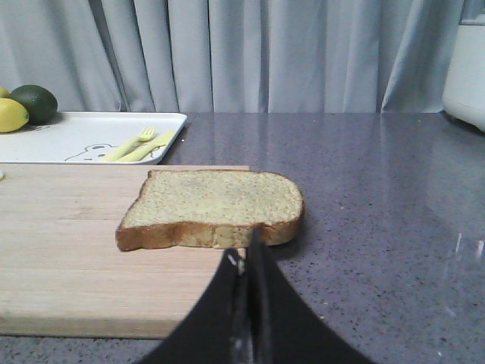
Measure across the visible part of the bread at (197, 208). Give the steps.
Physical size: about 14.0 cm
Edges: (128, 210), (303, 206)
Size in the image = sqrt((303 - 128)^2 + (210 - 206)^2) = 175 px
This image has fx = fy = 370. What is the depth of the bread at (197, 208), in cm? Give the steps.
Distance from the camera = focal length * physical size / size in the image = 370 * 14.0 / 175 = 29.6 cm
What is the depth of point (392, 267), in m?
0.28
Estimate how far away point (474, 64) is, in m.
0.57
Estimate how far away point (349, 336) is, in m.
0.22
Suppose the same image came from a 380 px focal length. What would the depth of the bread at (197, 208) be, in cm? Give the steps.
Distance from the camera = focal length * physical size / size in the image = 380 * 14.0 / 175 = 30.4 cm
